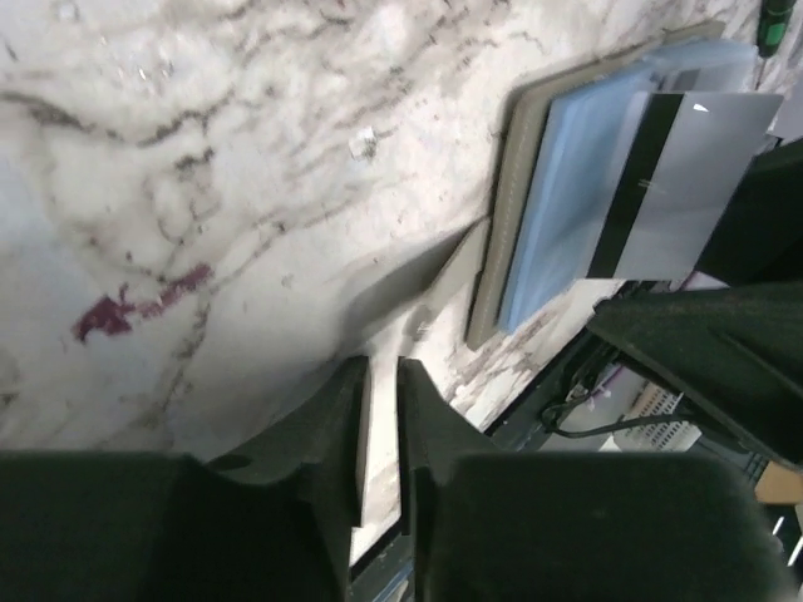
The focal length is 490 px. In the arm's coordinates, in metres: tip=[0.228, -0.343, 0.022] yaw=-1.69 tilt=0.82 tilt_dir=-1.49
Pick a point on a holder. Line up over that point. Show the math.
Holder: at (552, 188)
Going straight down, the gripper lands at: (365, 355)
Offset right in the picture ≈ 0.070 m
Offset up in the picture ≈ 0.036 m
Picture right, in the arm's axes = (cos(yaw), sin(yaw)) = (cos(-1.69), sin(-1.69)) = (-0.119, -0.993)
Picture up, in the arm's axes = (-sin(yaw), cos(yaw)) = (0.993, -0.119)
Move = offset right × picture right + offset up × picture up = 0.070 × (-0.119, -0.993) + 0.036 × (0.993, -0.119) = (0.027, -0.074) m
Goal = tip + move = (0.228, -0.343) + (0.027, -0.074) = (0.255, -0.417) m
Length of the move = √(0.027² + (-0.074)²) = 0.079 m
Lined up before the move (within 0.02 m)? 0.079 ≥ 0.02, so no
